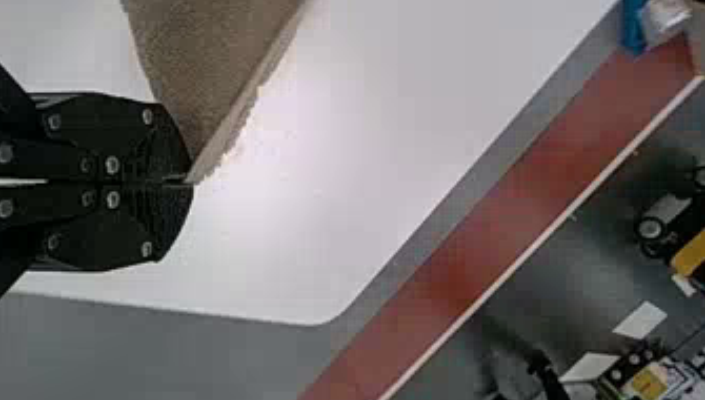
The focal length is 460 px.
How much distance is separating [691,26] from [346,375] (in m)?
2.475

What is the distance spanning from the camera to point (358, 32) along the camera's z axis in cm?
32.8

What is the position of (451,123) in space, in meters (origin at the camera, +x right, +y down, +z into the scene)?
(0.096, -0.075, 0.441)

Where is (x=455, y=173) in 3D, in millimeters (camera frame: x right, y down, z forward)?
(111, -29, 495)

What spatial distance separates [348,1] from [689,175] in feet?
13.329

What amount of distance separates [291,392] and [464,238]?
1198 millimetres

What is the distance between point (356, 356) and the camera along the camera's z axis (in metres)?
2.565

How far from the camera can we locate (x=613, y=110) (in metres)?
2.254

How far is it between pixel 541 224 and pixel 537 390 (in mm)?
3796

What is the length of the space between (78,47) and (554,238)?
3.048 meters

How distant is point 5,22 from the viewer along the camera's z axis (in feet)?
0.740

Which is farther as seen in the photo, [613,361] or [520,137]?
[613,361]

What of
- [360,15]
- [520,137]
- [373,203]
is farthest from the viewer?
[520,137]

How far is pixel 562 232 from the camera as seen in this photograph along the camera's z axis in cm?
293.6

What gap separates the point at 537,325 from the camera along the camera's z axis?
390.9cm

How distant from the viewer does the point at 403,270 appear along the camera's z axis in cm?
220.5

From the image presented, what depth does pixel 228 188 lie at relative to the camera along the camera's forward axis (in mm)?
360

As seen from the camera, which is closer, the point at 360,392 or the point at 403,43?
the point at 403,43

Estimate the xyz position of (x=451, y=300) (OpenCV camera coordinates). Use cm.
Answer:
(58.0, 58.5, 272.0)

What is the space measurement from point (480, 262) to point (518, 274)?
0.540 m

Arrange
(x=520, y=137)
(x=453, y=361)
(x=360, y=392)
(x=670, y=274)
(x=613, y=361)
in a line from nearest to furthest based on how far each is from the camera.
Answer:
(x=520, y=137) → (x=360, y=392) → (x=453, y=361) → (x=670, y=274) → (x=613, y=361)

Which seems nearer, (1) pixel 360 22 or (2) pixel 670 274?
(1) pixel 360 22

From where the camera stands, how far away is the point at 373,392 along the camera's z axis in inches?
119.49
